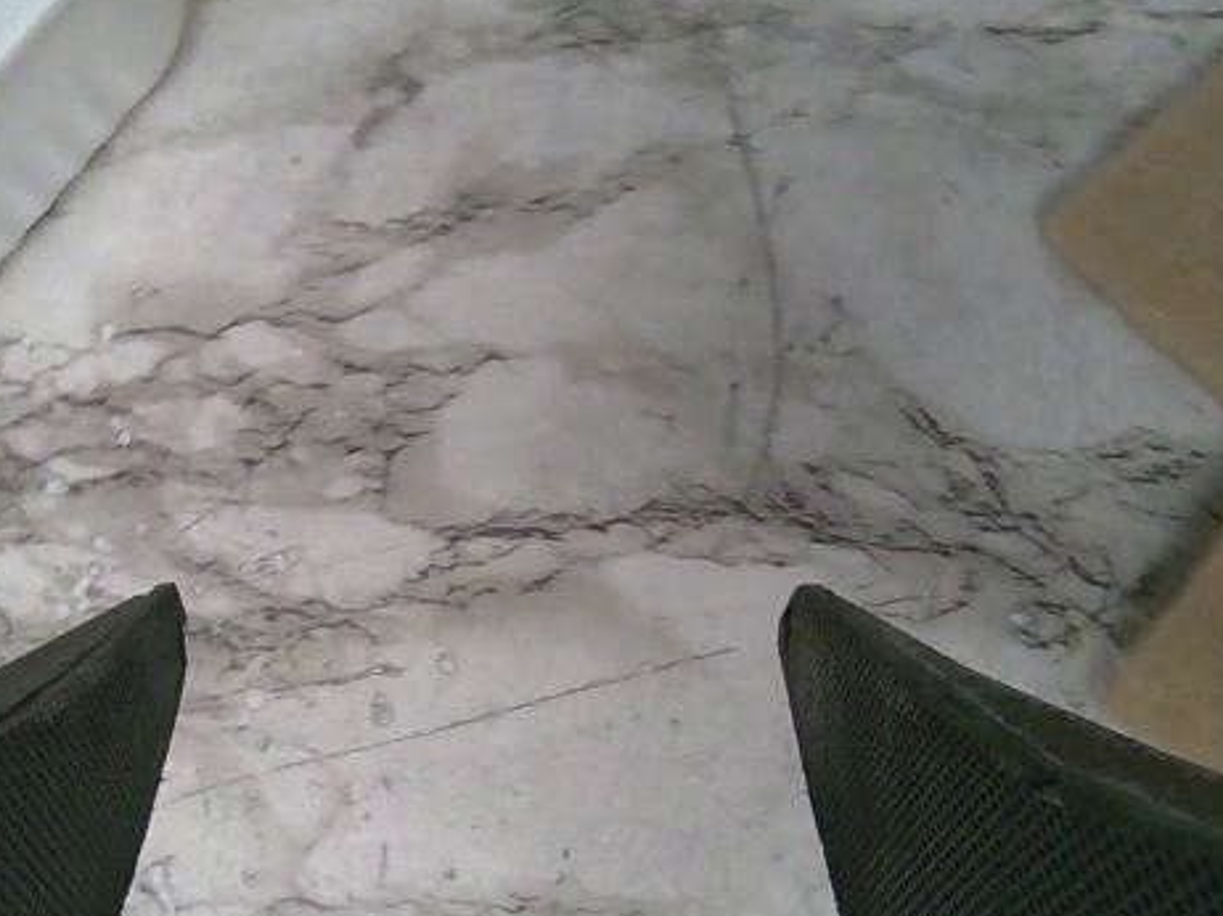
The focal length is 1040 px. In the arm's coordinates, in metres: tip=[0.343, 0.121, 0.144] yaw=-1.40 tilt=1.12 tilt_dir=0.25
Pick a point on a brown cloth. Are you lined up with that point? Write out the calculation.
Brown cloth: at (1208, 231)
Spot straight below the gripper: (560, 680)
Offset right in the picture ~ 0.167 m
Offset up in the picture ~ 0.107 m
Picture right, in the arm's axes = (cos(yaw), sin(yaw)) = (cos(-1.40), sin(-1.40)) = (0.170, -0.985)
Picture up, in the arm's axes = (-sin(yaw), cos(yaw)) = (0.985, 0.170)
Move = offset right * picture right + offset up * picture up = 0.167 * (0.170, -0.985) + 0.107 * (0.985, 0.170) = (0.134, -0.146) m
Goal = tip + move = (0.343, 0.121) + (0.134, -0.146) = (0.477, -0.025) m
Length of the move = sqrt(0.134**2 + (-0.146)**2) = 0.198 m
Lined up (within 0.02 m)? 0.198 >= 0.02, so no
